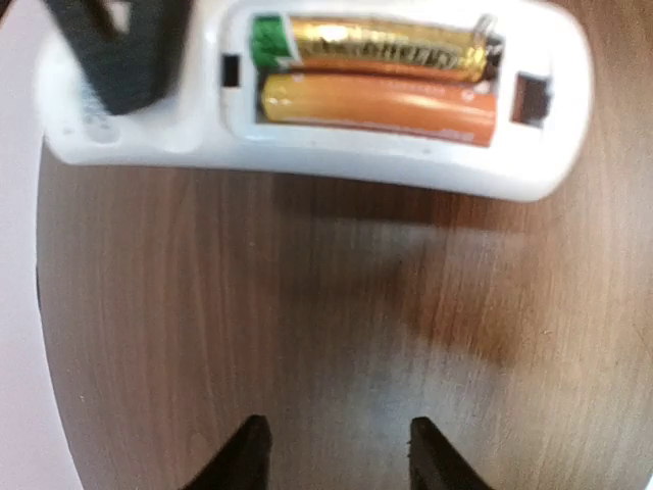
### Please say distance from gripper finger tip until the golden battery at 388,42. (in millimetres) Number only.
100

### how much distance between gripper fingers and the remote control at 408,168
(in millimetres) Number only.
76

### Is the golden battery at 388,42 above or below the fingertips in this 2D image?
above

